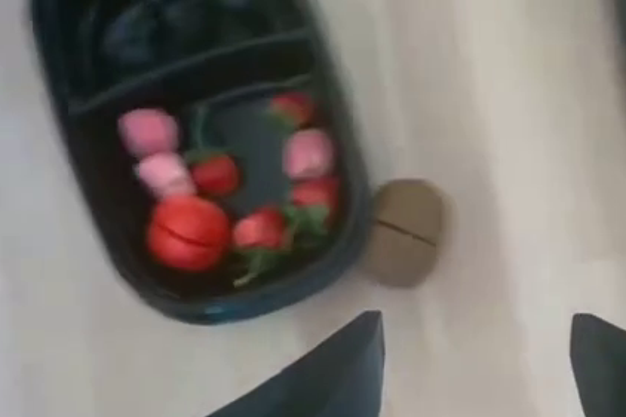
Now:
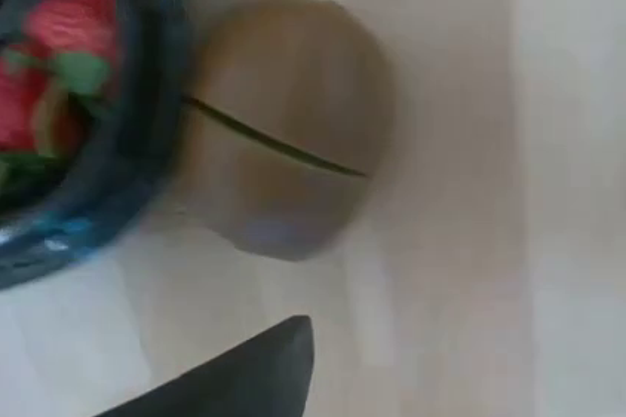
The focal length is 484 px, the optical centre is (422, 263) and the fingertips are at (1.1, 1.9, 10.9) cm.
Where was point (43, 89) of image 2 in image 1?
[290, 224]
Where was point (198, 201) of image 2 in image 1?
[371, 265]
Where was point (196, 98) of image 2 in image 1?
[376, 218]
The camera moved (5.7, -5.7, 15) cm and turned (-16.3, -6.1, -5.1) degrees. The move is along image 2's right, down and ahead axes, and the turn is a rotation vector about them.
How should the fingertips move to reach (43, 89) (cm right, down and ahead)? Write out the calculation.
In image 1: (290, 224)
Lens distortion: small
Without the rotation = (290, 224) rotated by (16.3, 6.1, 5.1) degrees = (348, 71)
Disparity in x = 348 - 43 = 305 px
Pixels from centre = 348 - 422 = -74 px
Depth = (focal length * move right - pixels from centre * move ahead) / disparity = (484 * 5.7 - (-74) * 15) / 305 = (2758.8 - (-1110)) / 305 = 3868.8 / 305 = 12.7 cm
Right of the camera ~ -10.1 cm
Down from the camera ~ -4.6 cm
From the fingertips = (right, down, depth) - fingertips = (-10.1, -4.6, 12.7) - (1.1, 1.9, 10.9) = (-11.2, -6.5, 1.8) cm
Would closing now pinch that exact spot? no
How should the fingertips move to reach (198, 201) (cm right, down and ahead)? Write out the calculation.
In image 1: (371, 265)
Lens distortion: small
Without the rotation = (371, 265) rotated by (16.3, 6.1, 5.1) degrees = (428, 122)
Disparity in x = 428 - 198 = 230 px
Pixels from centre = 428 - 422 = 6 px
Depth = (focal length * move right - pixels from centre * move ahead) / disparity = (484 * 5.7 - 6 * 15) / 230 = (2758.8 - 90) / 230 = 2668.8 / 230 = 11.6 cm
Right of the camera = (x - centre x) * depth / focal length = (198 - 422) * 11.6 / 484 = -5.4 cm
Down from the camera = (y - centre y) * depth / focal length = (201 - 263) * 11.6 / 484 = -1.5 cm
From the fingertips = (right, down, depth) - fingertips = (-5.4, -1.5, 11.6) - (1.1, 1.9, 10.9) = (-6.5, -3.4, 0.7) cm
Would closing now pinch that exact spot? no
